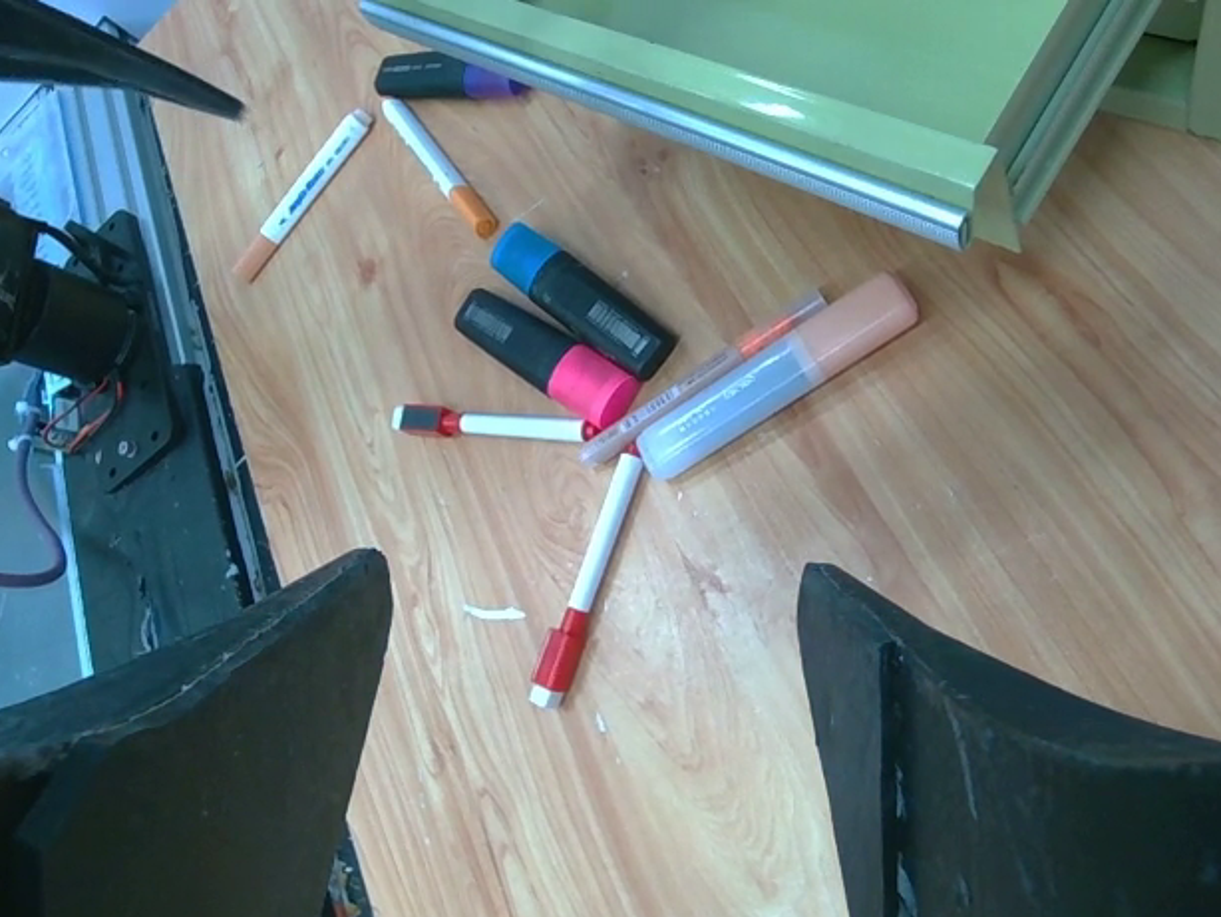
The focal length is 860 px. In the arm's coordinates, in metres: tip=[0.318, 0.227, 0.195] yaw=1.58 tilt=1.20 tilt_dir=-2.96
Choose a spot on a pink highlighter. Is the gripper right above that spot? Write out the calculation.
Pink highlighter: pixel (559, 366)
Where the gripper would land: (822, 651)
Offset right in the picture ≈ -0.102 m
Offset up in the picture ≈ 0.123 m
Picture right, in the arm's axes = (cos(yaw), sin(yaw)) = (cos(1.58), sin(1.58)) = (-0.009, 1.000)
Picture up, in the arm's axes = (-sin(yaw), cos(yaw)) = (-1.000, -0.009)
Move = offset right · picture right + offset up · picture up = -0.102 · (-0.009, 1.000) + 0.123 · (-1.000, -0.009) = (-0.122, -0.103) m
Goal = tip + move = (0.318, 0.227) + (-0.122, -0.103) = (0.196, 0.124) m
Length of the move = √((-0.122)² + (-0.103)²) = 0.160 m
Lined up (within 0.02 m)? 0.160 ≥ 0.02, so no
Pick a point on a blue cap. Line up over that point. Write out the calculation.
Blue cap: pixel (523, 249)
Where the gripper would land: (822, 651)
Offset right in the picture ≈ -0.121 m
Offset up in the picture ≈ 0.185 m
Picture right, in the arm's axes = (cos(yaw), sin(yaw)) = (cos(1.58), sin(1.58)) = (-0.009, 1.000)
Picture up, in the arm's axes = (-sin(yaw), cos(yaw)) = (-1.000, -0.009)
Move = offset right · picture right + offset up · picture up = -0.121 · (-0.009, 1.000) + 0.185 · (-1.000, -0.009) = (-0.184, -0.123) m
Goal = tip + move = (0.318, 0.227) + (-0.184, -0.123) = (0.134, 0.104) m
Length of the move = √((-0.184)² + (-0.123)²) = 0.221 m
Lined up before moving (within 0.02 m)? 0.221 ≥ 0.02, so no
